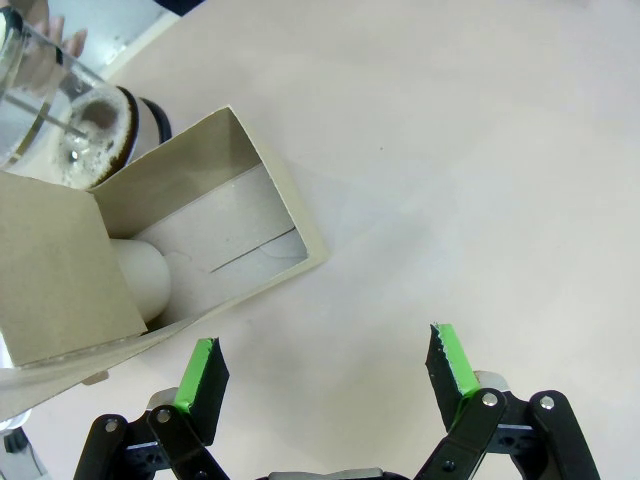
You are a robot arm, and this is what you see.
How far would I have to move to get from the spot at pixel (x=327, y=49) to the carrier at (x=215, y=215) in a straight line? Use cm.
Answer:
15.3 centimeters
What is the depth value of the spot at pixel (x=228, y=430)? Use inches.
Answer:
9.6 inches
